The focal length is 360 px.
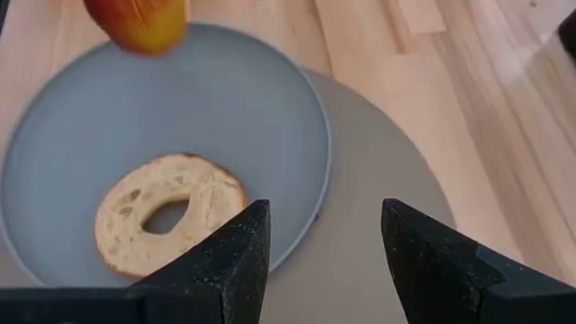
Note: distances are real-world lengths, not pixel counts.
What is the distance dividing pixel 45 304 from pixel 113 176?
0.934ft

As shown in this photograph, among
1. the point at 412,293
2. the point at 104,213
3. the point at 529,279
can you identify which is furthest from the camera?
the point at 104,213

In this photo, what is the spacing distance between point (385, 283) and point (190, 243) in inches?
5.70

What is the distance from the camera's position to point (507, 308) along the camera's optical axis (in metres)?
0.052

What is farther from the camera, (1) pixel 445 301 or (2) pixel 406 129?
(2) pixel 406 129

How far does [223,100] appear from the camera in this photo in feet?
1.074

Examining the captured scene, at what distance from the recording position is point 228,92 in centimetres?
33.1

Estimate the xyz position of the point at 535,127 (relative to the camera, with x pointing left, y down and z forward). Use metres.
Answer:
(-0.231, -0.032, 0.325)

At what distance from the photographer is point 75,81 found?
1.088 ft

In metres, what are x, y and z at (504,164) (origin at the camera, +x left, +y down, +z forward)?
(-0.191, 0.002, 0.309)

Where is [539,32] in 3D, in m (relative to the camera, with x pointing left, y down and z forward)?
(-0.273, -0.141, 0.375)

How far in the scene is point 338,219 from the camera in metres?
0.285

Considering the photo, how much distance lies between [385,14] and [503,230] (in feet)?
0.813

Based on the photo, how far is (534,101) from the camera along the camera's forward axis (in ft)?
1.107

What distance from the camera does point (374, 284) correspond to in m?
0.264

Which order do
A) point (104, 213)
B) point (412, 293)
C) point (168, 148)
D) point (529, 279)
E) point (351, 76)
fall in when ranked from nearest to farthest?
point (529, 279), point (412, 293), point (104, 213), point (168, 148), point (351, 76)

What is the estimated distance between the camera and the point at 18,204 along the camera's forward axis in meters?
0.278

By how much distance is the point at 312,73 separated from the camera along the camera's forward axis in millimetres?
349

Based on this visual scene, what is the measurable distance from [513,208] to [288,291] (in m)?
0.197

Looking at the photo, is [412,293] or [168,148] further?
[168,148]

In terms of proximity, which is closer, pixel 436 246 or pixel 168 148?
pixel 436 246

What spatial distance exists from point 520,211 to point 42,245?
1.218 ft

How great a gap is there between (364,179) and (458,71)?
0.523ft
